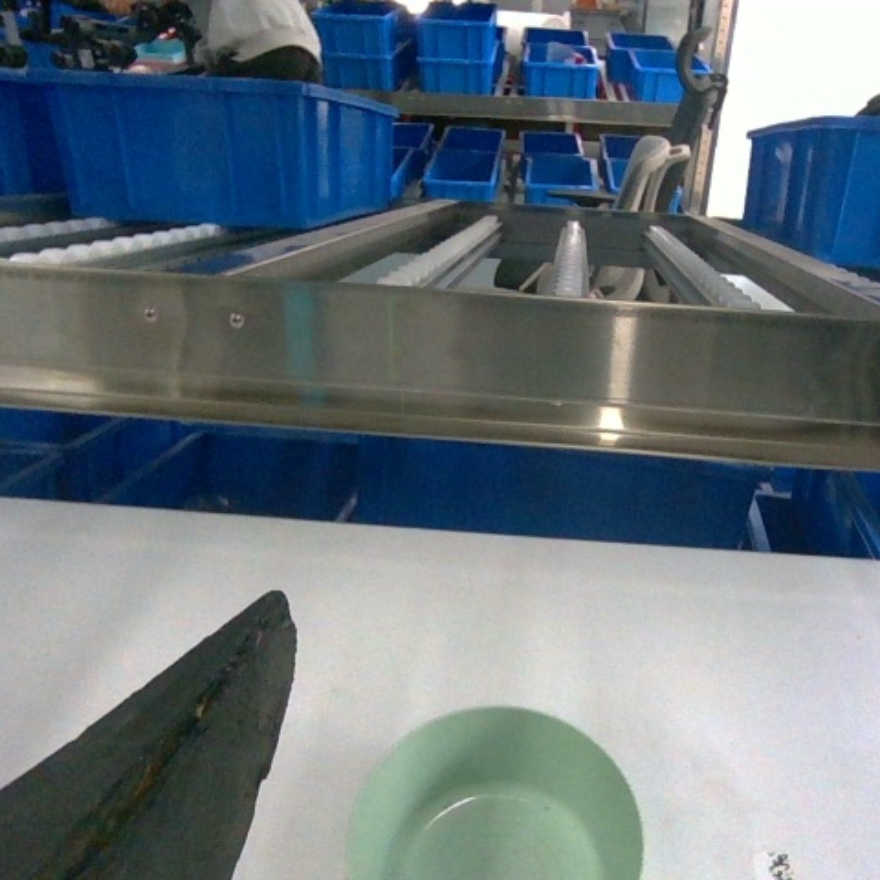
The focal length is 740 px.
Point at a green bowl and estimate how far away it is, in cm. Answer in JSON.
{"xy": [495, 792], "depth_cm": 35.3}
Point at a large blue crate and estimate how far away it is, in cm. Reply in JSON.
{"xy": [868, 191], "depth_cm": 86.8}
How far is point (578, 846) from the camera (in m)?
0.336
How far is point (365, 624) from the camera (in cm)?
45.8
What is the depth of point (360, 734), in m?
0.386
